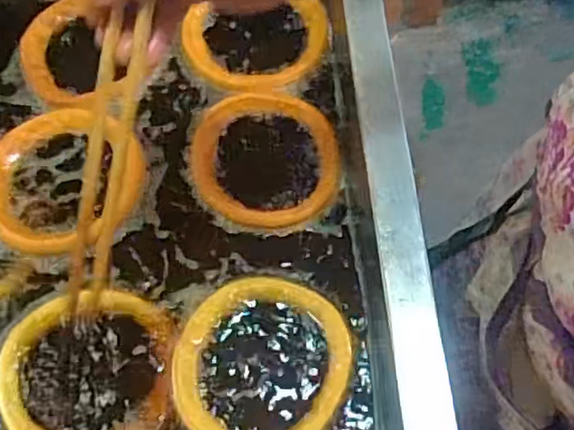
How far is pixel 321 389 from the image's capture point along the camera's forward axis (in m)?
0.57

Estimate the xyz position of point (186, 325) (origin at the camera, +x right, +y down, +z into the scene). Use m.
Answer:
(-0.095, 0.105, 0.597)

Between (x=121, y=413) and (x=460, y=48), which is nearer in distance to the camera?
(x=121, y=413)

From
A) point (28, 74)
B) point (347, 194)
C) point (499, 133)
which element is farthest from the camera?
point (499, 133)

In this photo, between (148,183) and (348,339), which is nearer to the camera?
(348,339)

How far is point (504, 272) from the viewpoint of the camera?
47.5 cm

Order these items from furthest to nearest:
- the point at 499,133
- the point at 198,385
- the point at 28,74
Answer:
the point at 499,133, the point at 28,74, the point at 198,385

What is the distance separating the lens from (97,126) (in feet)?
2.28

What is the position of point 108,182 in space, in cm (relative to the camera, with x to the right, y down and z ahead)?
(-18.8, -3.4, 67.0)

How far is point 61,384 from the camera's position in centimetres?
58.9

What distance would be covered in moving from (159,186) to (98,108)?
0.383 ft

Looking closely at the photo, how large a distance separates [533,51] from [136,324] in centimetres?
137.3

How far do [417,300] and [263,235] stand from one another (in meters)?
0.18

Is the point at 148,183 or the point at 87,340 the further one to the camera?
the point at 148,183

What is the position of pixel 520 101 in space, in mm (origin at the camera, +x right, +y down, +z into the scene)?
(566, -276, 1531)

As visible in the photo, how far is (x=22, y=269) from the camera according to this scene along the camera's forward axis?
635mm

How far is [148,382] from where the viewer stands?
58.7cm

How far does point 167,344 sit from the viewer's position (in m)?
0.60

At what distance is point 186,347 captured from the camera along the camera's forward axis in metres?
0.59

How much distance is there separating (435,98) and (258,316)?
1.10m

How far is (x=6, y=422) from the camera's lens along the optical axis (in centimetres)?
57.6

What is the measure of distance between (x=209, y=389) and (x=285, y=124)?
289mm

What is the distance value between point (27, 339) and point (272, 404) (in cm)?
24.4
